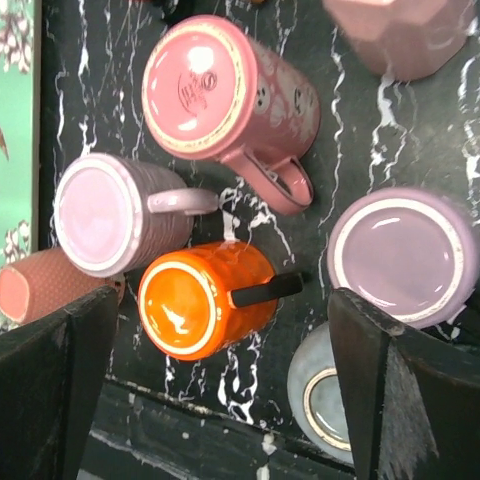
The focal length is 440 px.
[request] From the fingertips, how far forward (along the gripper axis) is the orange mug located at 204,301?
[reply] The orange mug located at 204,301: 0.085 m.
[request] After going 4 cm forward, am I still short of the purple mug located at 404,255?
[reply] yes
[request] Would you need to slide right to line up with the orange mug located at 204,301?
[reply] no
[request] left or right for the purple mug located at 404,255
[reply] The purple mug located at 404,255? right.
